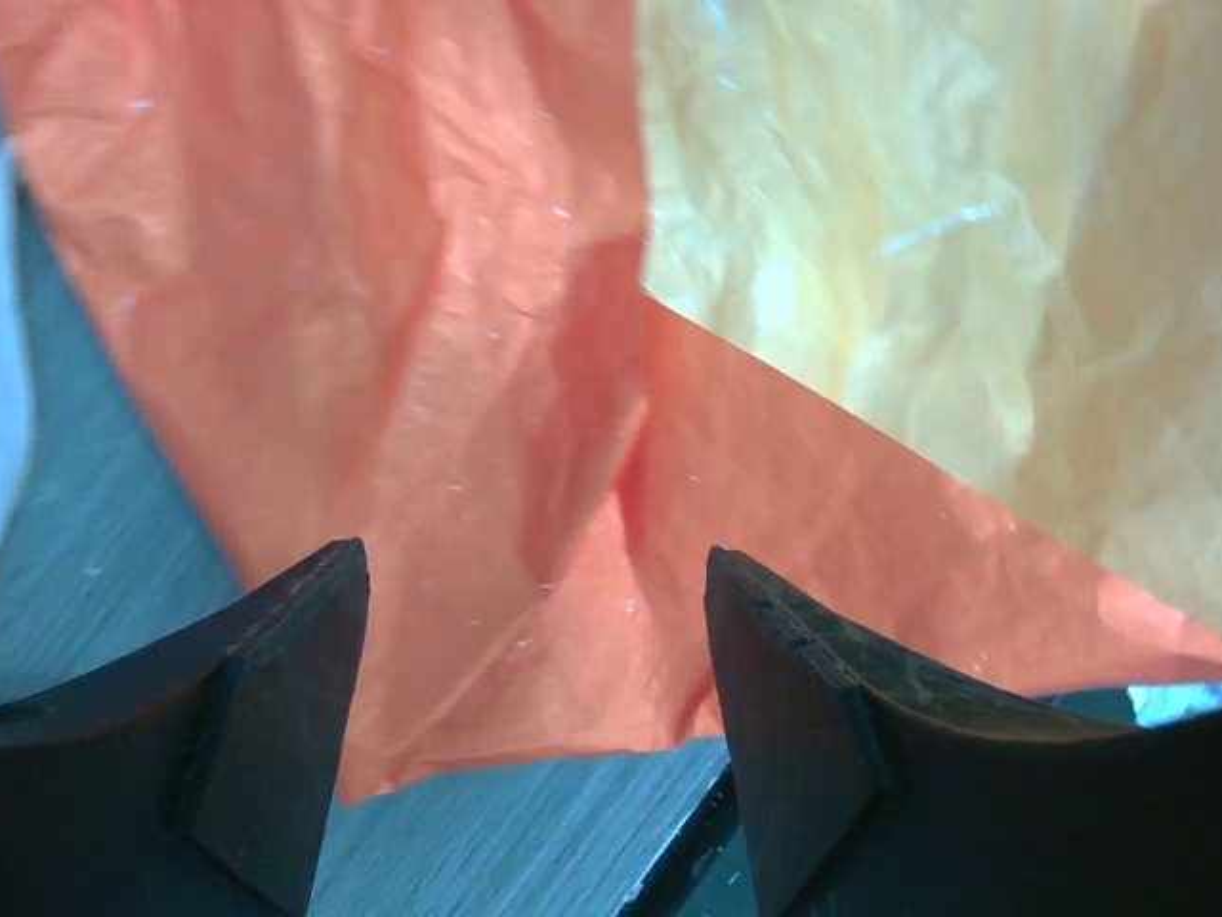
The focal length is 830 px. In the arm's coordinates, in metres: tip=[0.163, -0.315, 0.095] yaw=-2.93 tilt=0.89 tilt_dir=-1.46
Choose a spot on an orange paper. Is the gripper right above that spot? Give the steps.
Orange paper: pixel (337, 176)
Where the gripper would land: (504, 537)
Offset right in the picture ≈ -0.040 m
Offset up in the picture ≈ 0.082 m
Picture right, in the arm's axes = (cos(yaw), sin(yaw)) = (cos(-2.93), sin(-2.93)) = (-0.978, -0.210)
Picture up, in the arm's axes = (-sin(yaw), cos(yaw)) = (0.210, -0.978)
Move = offset right × picture right + offset up × picture up = -0.040 × (-0.978, -0.210) + 0.082 × (0.210, -0.978) = (0.056, -0.072) m
Target = tip + move = (0.163, -0.315) + (0.056, -0.072) = (0.219, -0.387) m
Distance to move = √(0.056² + (-0.072)²) = 0.091 m
Lined up (within 0.02 m)? 0.091 ≥ 0.02, so no
